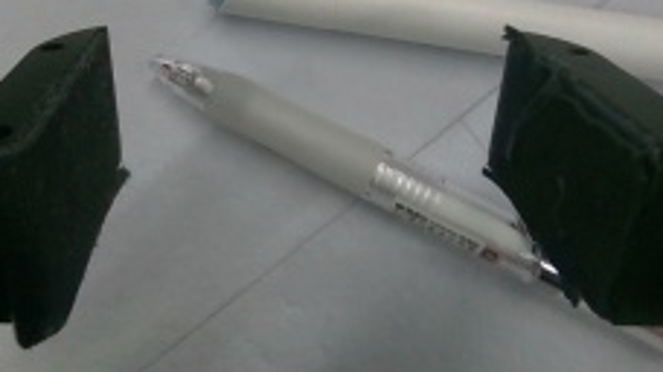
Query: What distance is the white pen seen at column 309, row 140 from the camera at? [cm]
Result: That's 13.3 centimeters.
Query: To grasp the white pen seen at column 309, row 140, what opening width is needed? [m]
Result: That'd be about 0.011 meters.
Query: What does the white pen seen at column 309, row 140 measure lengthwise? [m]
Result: I make the white pen seen at column 309, row 140 about 0.091 meters.
